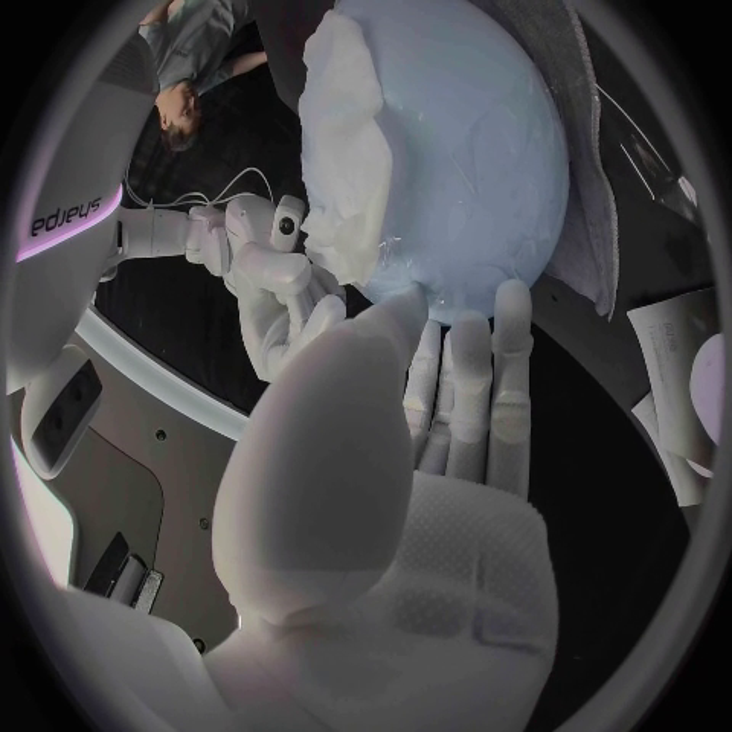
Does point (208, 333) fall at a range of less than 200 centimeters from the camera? yes
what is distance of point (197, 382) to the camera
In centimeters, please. 115.4 centimeters
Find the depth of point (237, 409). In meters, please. 1.341 meters
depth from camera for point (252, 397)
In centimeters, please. 131.6 centimeters
